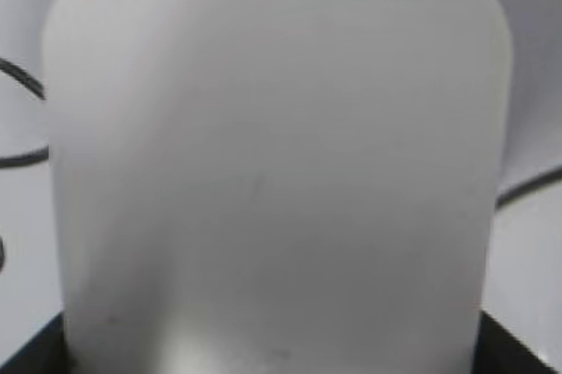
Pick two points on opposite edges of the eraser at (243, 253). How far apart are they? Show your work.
Actual size ≈ 6.2 cm
Opposite edges: (59, 253), (486, 253)
Size in the image = 486 − 59 = 427 px
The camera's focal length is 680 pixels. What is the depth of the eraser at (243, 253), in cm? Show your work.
Depth = focal length × actual size / size in the image = 680 × 6.2 / 427 = 9.9 cm
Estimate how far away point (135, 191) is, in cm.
9.6
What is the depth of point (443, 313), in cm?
10.1
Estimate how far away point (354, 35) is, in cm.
8.9
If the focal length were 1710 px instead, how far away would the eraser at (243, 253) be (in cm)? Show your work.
Depth = focal length × actual size / size in the image = 1710 × 6.2 / 427 = 24.8 cm
